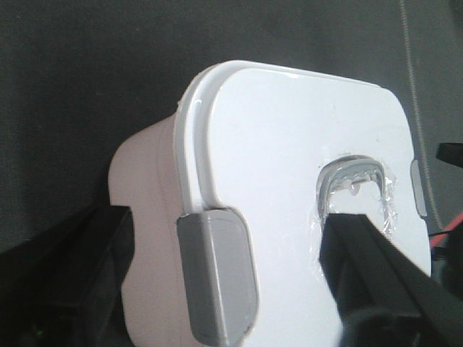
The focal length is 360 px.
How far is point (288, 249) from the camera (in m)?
0.210
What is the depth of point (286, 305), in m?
0.200
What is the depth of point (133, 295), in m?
0.259
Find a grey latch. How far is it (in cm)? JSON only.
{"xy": [213, 236], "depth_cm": 17.0}
